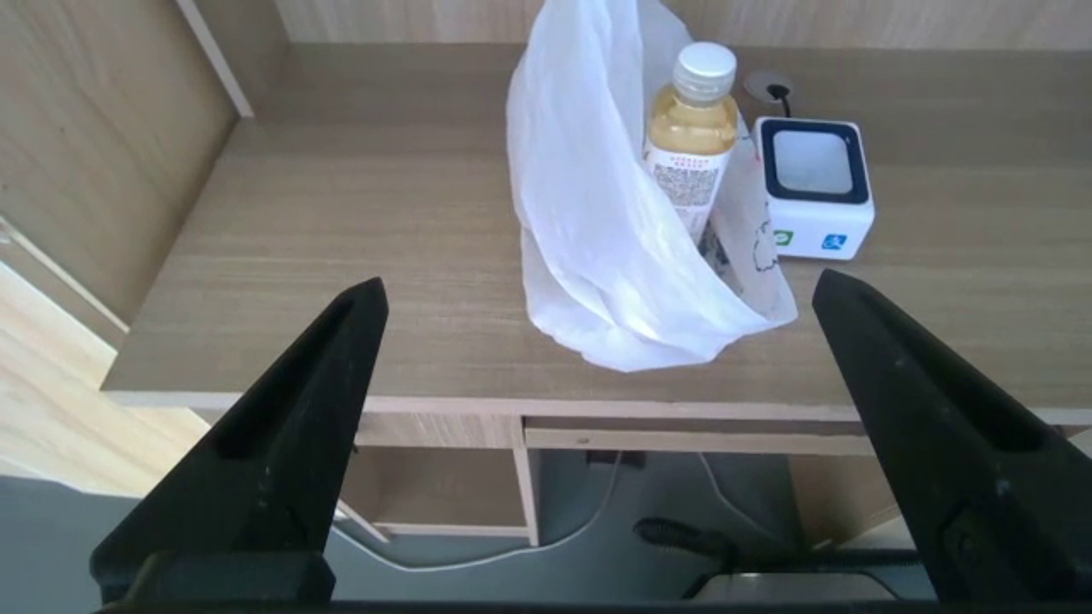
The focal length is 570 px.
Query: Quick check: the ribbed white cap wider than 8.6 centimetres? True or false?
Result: false
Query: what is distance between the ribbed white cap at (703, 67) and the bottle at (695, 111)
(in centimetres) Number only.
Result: 2.8
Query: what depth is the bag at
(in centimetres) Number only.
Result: 37.0
